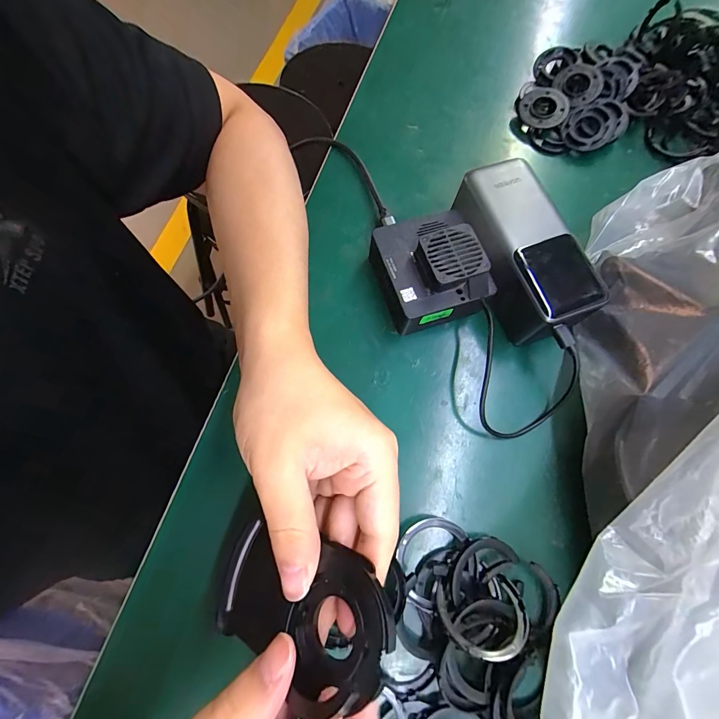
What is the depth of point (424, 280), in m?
0.25
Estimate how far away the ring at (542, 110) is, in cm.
35.0
